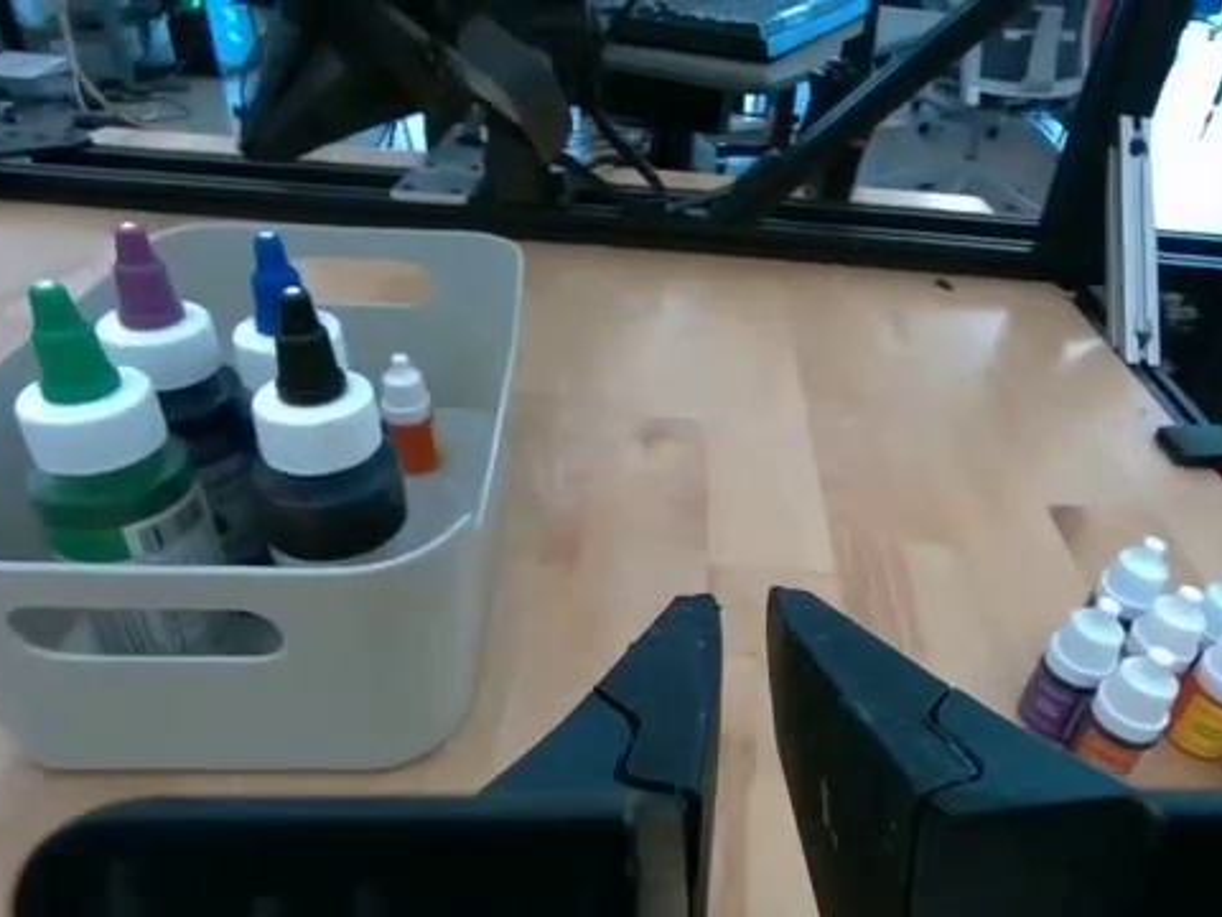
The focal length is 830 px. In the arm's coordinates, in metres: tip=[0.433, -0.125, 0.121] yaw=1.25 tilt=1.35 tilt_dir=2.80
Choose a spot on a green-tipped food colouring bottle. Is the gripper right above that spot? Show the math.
Green-tipped food colouring bottle: at (113, 492)
Going straight down, the gripper lands: below the picture
Offset right in the picture ≈ -0.132 m
Offset up in the picture ≈ 0.073 m
Picture right, in the arm's axes = (cos(yaw), sin(yaw)) = (cos(1.25), sin(1.25)) = (0.315, 0.949)
Picture up, in the arm's axes = (-sin(yaw), cos(yaw)) = (-0.949, 0.315)
Move = offset right × picture right + offset up × picture up = -0.132 × (0.315, 0.949) + 0.073 × (-0.949, 0.315) = (-0.111, -0.102) m
Target = tip + move = (0.433, -0.125) + (-0.111, -0.102) = (0.322, -0.227) m
Length of the move = √((-0.111)² + (-0.102)²) = 0.151 m
Lined up (within 0.02 m)? 0.151 ≥ 0.02, so no
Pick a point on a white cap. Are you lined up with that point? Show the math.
White cap: at (90, 436)
Going straight down, the gripper lands: below the picture
Offset right in the picture ≈ -0.134 m
Offset up in the picture ≈ 0.074 m
Picture right, in the arm's axes = (cos(yaw), sin(yaw)) = (cos(1.25), sin(1.25)) = (0.315, 0.949)
Picture up, in the arm's axes = (-sin(yaw), cos(yaw)) = (-0.949, 0.315)
Move = offset right × picture right + offset up × picture up = -0.134 × (0.315, 0.949) + 0.074 × (-0.949, 0.315) = (-0.112, -0.104) m
Target = tip + move = (0.433, -0.125) + (-0.112, -0.104) = (0.321, -0.229) m
Length of the move = √((-0.112)² + (-0.104)²) = 0.153 m
Lined up (within 0.02 m)? 0.153 ≥ 0.02, so no
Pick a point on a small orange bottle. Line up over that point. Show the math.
Small orange bottle: at (403, 403)
Going straight down, the gripper lands: below the picture
Offset right in the picture ≈ -0.096 m
Offset up in the picture ≈ 0.182 m
Picture right, in the arm's axes = (cos(yaw), sin(yaw)) = (cos(1.25), sin(1.25)) = (0.315, 0.949)
Picture up, in the arm's axes = (-sin(yaw), cos(yaw)) = (-0.949, 0.315)
Move = offset right × picture right + offset up × picture up = -0.096 × (0.315, 0.949) + 0.182 × (-0.949, 0.315) = (-0.203, -0.034) m
Target = tip + move = (0.433, -0.125) + (-0.203, -0.034) = (0.230, -0.159) m
Length of the move = √((-0.203)² + (-0.034)²) = 0.206 m
Already lined up (within 0.02 m)? 0.206 ≥ 0.02, so no
